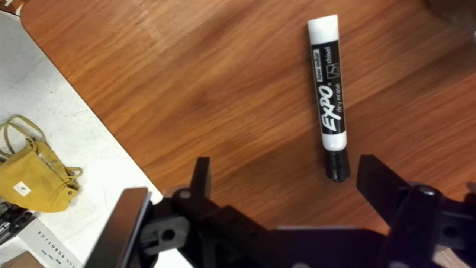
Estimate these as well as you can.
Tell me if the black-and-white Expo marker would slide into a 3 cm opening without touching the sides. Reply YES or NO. YES
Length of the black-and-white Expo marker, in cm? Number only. 12.3
